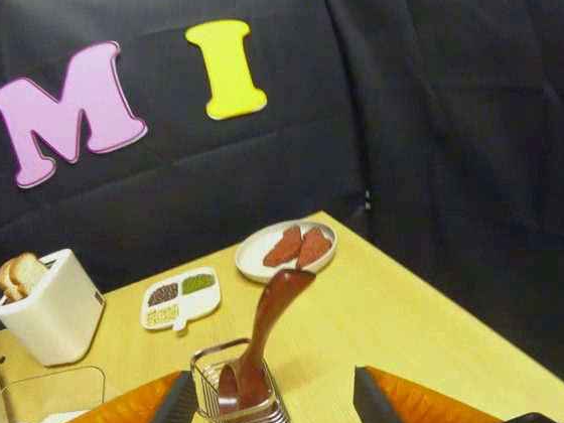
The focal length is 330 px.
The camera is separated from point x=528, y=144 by 52.0 cm.
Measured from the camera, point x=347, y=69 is 85.1 cm away.
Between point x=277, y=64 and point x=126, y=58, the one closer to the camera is point x=126, y=58.
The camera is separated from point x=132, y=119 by 68.0 cm.
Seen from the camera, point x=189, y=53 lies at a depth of 68.7 cm.
